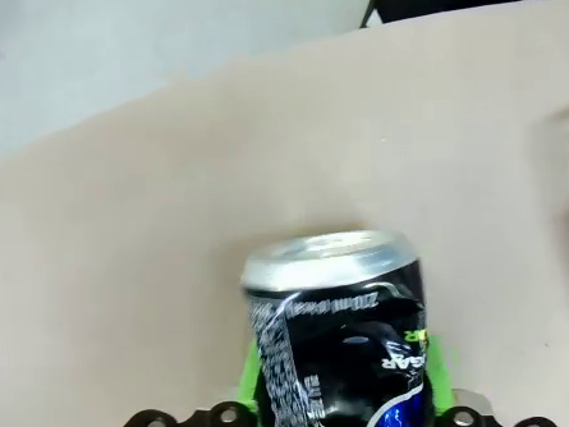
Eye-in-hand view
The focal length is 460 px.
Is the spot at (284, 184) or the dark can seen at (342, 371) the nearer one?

Should be the dark can seen at (342, 371).

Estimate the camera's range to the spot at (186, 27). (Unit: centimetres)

94.4 cm from the camera.

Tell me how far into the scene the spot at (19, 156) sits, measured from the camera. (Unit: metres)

0.155 m from the camera.

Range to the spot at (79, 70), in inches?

Estimated at 37.6 in.

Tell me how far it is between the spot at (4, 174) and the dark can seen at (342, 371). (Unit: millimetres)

Estimated: 141 mm.

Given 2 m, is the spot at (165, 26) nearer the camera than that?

yes

